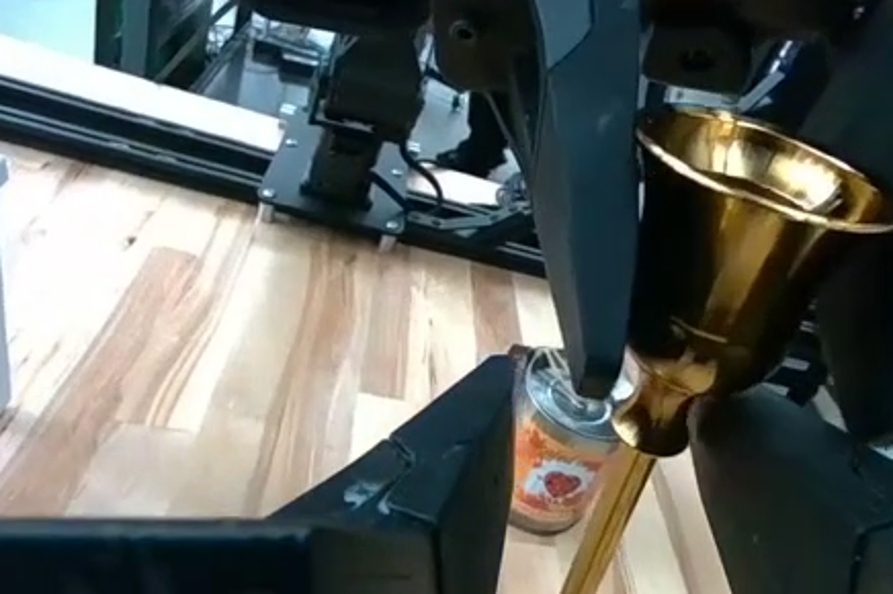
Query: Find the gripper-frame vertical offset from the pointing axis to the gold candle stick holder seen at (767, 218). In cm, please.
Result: up by 3.8
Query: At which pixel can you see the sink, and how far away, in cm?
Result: Not in this picture.
